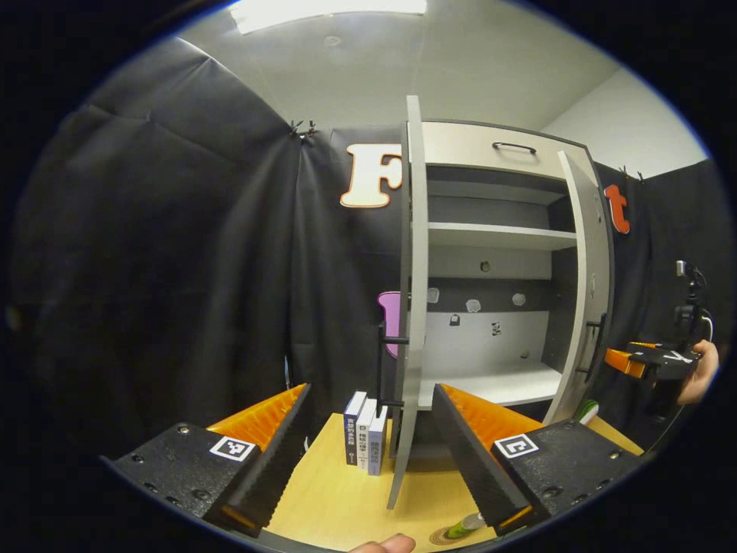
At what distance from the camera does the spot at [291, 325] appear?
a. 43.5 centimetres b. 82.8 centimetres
b

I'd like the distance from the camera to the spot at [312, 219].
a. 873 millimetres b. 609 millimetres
a

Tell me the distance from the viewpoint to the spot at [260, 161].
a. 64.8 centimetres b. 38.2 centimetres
a

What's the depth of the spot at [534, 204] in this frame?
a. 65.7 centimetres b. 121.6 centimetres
a

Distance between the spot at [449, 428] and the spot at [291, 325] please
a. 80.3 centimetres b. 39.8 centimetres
a

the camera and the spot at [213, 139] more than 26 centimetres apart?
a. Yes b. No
a

